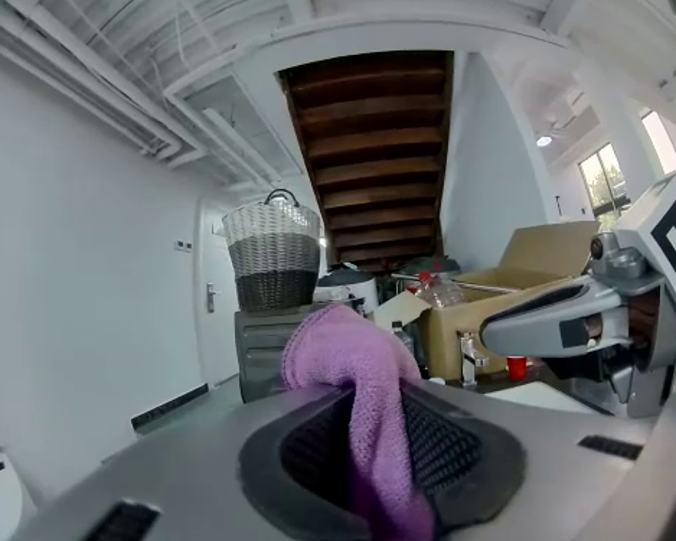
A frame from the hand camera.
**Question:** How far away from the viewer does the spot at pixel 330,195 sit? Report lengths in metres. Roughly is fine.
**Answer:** Somewhere near 2.25 m.

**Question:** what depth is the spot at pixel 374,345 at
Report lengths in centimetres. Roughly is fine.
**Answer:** 10 cm, roughly.

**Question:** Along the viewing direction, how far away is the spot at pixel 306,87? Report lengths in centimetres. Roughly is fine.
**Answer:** Estimated at 139 cm.

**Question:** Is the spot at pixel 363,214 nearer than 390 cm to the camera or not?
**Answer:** Yep.

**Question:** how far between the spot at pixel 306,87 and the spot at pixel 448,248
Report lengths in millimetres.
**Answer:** Somewhere around 2190 mm.

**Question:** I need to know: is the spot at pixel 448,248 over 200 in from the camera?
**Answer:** Nope.

